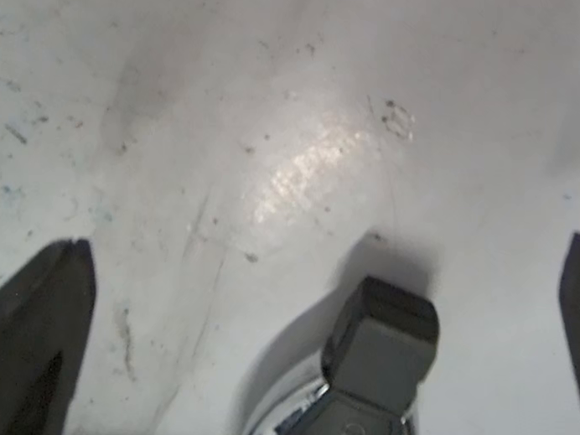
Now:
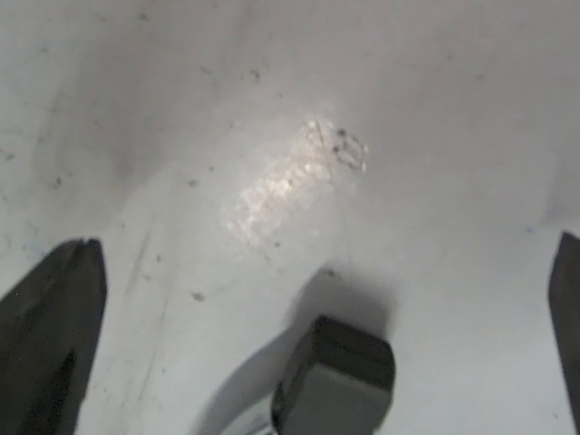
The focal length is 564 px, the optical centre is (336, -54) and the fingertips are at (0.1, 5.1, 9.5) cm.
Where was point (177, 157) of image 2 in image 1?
[235, 126]
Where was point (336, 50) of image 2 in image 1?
[387, 25]
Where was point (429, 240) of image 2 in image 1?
[470, 206]
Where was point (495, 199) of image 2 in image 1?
[533, 166]
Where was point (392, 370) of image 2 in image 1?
[436, 327]
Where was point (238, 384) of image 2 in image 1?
[287, 341]
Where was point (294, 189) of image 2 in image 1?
[344, 157]
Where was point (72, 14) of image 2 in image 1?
out of view
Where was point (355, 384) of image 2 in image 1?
[403, 338]
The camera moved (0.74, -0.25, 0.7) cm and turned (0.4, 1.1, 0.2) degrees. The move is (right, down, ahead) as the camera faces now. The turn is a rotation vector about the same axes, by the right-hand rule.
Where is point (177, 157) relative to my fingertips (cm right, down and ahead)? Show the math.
Same point in image 1: (235, 126)
Lens distortion: small
With the camera's turn undone = (235, 126) rotated by (-0.4, -1.1, -0.2) degrees = (224, 131)
Disparity in x = 224 − 177 = 47 px
Pixels from centre = 224 − 336 = -112 px
Depth = (focal length × move right − pixels from centre × move ahead) ÷ disparity = (564 × 0.74 − (-112) × 0.7) ÷ 47 = (417.36 − (-78.4)) ÷ 47 = 495.76 ÷ 47 = 10.5 cm
Right of the camera ≈ -3.0 cm
Down from the camera ≈ 3.7 cm
Offset = (right, down, depth) − fingertips = (-3.0, 3.7, 10.5) − (0.1, 5.1, 9.5) = (-3.1, -1.4, 1.0) cm
Would the fingertips close on that exact spot? maybe
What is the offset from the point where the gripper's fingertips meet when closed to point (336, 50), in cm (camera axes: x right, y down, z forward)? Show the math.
Same point in image 1: (387, 25)
Lens distortion: small
With the camera's turn undone = (387, 25) rotated by (-0.4, -1.1, -0.2) degrees = (376, 29)
Disparity in x = 376 − 336 = 40 px
Pixels from centre = 376 − 336 = 40 px
Depth = (focal length × move right − pixels from centre × move ahead) ÷ disparity = (564 × 0.74 − 40 × 0.7) ÷ 40 = (417.36 − 28) ÷ 40 = 389.36 ÷ 40 = 9.7 cm
Right of the camera = (x − centre x) × depth ÷ focal length = (336 − 336) × 9.7 ÷ 564 = 0.0 cm
Down from the camera = (y − centre y) × depth ÷ focal length = (50 − (-54)) × 9.7 ÷ 564 = 1.8 cm
Offset = (right, down, depth) − fingertips = (0.0, 1.8, 9.7) − (0.1, 5.1, 9.5) = (-0.1, -3.3, 0.2) cm
Would the fingertips close on that exact spot? no
